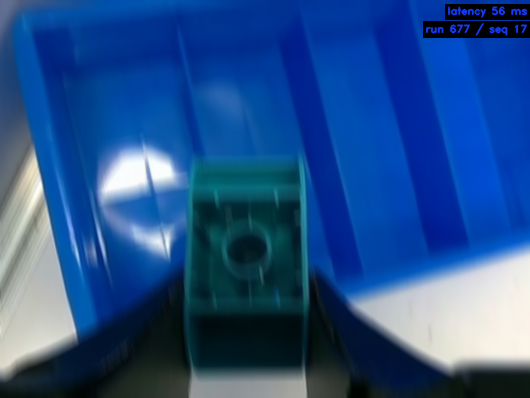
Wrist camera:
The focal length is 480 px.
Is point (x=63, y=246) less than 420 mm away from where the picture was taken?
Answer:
Yes.
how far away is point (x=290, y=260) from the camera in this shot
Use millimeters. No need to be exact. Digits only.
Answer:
136
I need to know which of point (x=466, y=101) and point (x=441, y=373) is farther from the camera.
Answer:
point (x=466, y=101)
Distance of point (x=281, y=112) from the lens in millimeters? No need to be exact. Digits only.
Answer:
368
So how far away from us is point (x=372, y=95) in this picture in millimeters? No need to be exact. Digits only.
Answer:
387
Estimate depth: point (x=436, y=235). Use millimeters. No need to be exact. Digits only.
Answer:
366
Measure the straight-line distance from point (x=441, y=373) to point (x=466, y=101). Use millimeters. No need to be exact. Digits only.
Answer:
382
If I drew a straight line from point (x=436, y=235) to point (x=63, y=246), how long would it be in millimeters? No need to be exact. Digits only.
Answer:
264
